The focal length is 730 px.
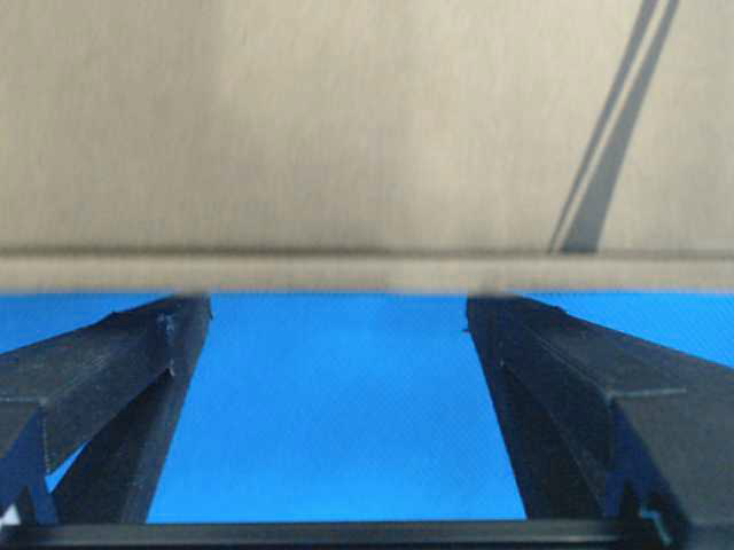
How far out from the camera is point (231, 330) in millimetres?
189

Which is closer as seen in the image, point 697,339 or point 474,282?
point 474,282

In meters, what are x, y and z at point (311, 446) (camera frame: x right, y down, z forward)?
(-0.011, 0.047, 0.193)

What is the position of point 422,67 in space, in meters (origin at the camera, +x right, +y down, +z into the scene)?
(0.010, -0.030, 0.107)

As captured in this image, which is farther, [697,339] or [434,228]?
[697,339]

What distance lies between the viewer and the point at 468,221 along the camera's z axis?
0.353 feet

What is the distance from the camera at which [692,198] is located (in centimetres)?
10.7

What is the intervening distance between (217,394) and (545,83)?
0.402 feet

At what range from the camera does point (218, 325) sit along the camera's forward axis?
0.619 feet

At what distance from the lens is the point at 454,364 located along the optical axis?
7.45 inches

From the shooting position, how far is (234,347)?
7.47 inches

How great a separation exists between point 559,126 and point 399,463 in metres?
0.114

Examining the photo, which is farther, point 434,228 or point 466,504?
point 466,504

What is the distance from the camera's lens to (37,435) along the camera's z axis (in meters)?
0.092

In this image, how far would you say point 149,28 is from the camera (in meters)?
0.107

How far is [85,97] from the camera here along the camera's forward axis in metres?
0.108

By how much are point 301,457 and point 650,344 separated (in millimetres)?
107

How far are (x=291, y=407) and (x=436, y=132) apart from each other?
10.6 cm

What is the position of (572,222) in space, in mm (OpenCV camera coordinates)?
(32, -7, 107)

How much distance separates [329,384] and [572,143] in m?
0.104
